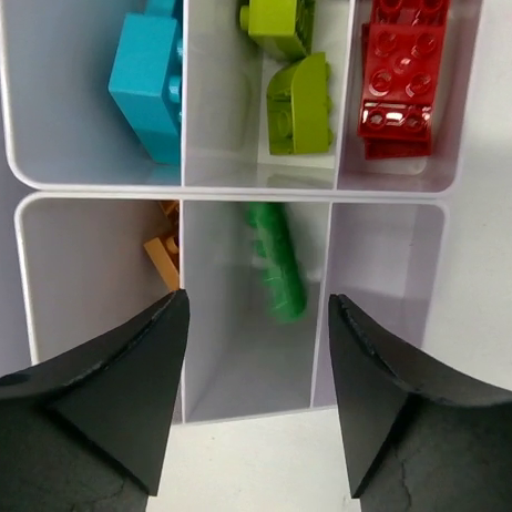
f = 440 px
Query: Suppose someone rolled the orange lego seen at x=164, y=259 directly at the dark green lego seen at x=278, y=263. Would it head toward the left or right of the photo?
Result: right
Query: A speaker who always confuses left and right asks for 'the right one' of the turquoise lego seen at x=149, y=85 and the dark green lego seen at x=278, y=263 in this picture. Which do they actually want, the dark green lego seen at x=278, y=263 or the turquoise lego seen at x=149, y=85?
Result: the turquoise lego
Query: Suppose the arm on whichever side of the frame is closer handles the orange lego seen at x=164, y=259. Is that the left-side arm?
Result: yes
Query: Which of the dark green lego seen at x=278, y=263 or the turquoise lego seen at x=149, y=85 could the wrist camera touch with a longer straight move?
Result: the dark green lego
